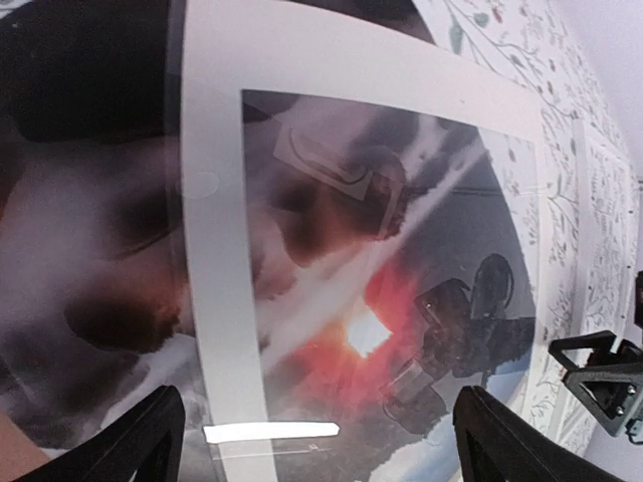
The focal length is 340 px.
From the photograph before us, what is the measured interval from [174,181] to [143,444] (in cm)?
9.1

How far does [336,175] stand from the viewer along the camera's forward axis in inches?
6.12

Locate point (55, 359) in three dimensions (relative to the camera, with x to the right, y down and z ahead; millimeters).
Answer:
(-100, 47, 98)

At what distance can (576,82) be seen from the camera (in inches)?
13.01

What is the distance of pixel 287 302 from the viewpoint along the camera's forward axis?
14.6 centimetres

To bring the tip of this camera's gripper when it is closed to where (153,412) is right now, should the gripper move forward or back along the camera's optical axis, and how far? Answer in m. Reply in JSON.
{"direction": "back", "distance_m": 0.018}

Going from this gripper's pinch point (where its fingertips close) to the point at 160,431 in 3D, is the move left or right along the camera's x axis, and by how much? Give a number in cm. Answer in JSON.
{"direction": "left", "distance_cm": 4.4}

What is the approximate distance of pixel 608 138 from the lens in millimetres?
407

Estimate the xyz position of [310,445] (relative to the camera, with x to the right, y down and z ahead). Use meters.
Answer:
(-0.004, 0.108, 0.154)

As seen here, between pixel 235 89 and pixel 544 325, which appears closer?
pixel 235 89

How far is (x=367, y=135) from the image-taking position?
0.536ft

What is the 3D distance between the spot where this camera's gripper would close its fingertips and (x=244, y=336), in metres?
0.054

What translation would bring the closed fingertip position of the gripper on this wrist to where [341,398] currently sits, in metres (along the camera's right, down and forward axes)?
(0.011, 0.031, 0.068)

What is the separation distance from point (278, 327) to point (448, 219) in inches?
4.65

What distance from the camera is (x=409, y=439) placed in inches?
7.45

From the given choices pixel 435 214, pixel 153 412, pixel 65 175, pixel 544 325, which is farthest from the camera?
pixel 544 325

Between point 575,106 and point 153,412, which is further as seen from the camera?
point 575,106

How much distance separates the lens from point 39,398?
3.68 inches

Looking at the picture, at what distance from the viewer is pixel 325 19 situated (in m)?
0.150

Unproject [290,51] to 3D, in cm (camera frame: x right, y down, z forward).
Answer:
(-1.3, -8.5, 14.2)

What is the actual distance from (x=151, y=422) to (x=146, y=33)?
0.454 ft

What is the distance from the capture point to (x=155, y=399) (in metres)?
0.081

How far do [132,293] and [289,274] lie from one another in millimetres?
66

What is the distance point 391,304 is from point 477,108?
14.9 centimetres

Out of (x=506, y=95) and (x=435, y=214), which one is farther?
(x=506, y=95)

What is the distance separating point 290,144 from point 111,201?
78 millimetres

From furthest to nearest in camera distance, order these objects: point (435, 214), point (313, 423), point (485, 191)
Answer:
point (485, 191) → point (435, 214) → point (313, 423)
